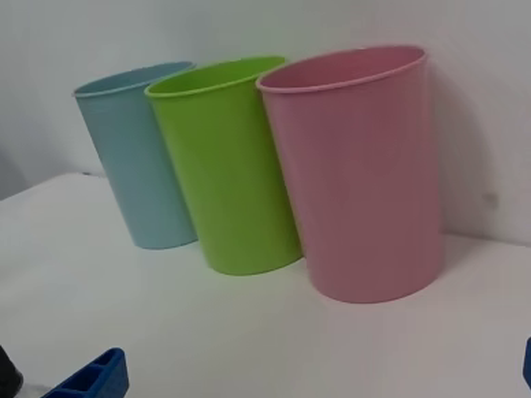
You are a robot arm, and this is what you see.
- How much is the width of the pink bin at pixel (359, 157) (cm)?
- 14.4cm.
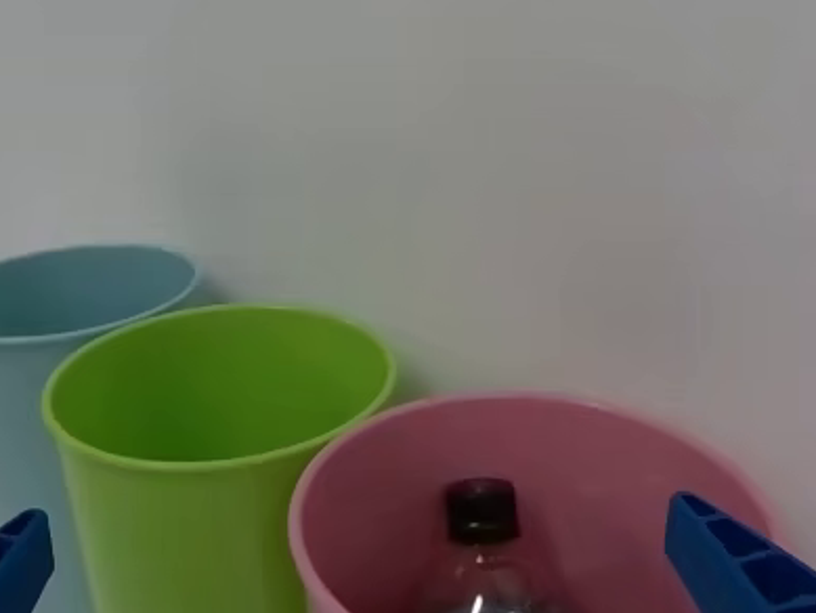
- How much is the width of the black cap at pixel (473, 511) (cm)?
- 2.9cm.
